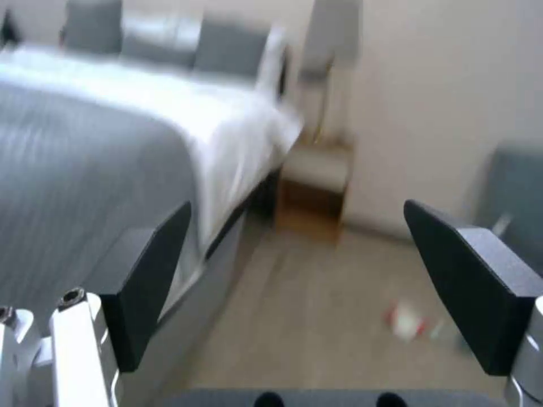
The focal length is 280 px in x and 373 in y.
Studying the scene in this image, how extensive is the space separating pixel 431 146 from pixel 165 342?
1726 mm

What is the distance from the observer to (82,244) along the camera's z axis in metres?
0.318

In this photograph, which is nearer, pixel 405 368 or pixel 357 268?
pixel 405 368

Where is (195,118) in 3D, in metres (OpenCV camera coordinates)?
(-0.188, -0.164, 0.681)

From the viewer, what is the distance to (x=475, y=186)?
1.722m

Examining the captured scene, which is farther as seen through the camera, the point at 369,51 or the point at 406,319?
the point at 369,51

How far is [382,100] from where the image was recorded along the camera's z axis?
1.746 meters

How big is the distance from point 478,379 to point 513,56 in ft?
4.500

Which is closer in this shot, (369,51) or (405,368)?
(405,368)

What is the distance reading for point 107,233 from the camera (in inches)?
13.80

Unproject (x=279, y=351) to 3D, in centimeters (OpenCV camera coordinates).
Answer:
(2.2, 35.4, 91.2)

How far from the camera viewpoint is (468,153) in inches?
66.54

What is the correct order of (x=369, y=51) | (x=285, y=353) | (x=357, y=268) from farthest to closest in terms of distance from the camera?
(x=369, y=51) > (x=357, y=268) > (x=285, y=353)

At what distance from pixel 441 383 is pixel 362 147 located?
1185 millimetres

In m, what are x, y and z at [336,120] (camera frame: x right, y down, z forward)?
(0.425, -0.432, 1.837)

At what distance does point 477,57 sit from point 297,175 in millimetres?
1138

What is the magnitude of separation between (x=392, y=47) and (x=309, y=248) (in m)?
1.046

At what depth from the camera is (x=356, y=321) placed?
3.571 feet

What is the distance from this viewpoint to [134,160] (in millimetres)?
428

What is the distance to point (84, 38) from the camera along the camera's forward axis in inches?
60.79

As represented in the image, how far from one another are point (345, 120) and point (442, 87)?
0.575m

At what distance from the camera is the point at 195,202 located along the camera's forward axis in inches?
23.03

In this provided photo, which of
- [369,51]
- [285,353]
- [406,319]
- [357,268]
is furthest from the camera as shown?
[369,51]
